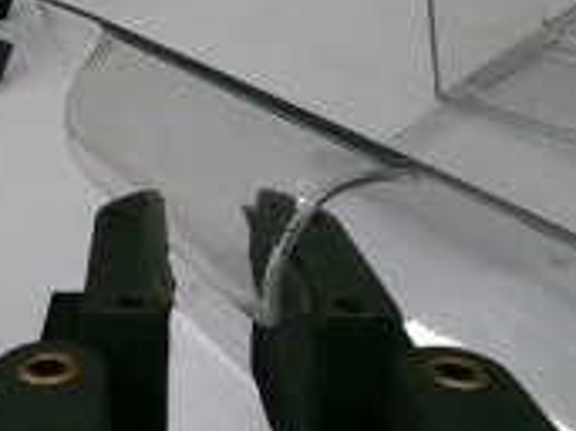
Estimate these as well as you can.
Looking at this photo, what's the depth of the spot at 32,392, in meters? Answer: roughly 0.065 meters
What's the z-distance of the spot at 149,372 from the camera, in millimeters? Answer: roughly 76 millimeters
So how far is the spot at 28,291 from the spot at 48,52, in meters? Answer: roughly 0.189 meters
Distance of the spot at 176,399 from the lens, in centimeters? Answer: roughly 19.0 centimeters
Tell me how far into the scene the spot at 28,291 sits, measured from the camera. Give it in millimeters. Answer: roughly 234 millimeters
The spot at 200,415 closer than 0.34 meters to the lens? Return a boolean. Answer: true
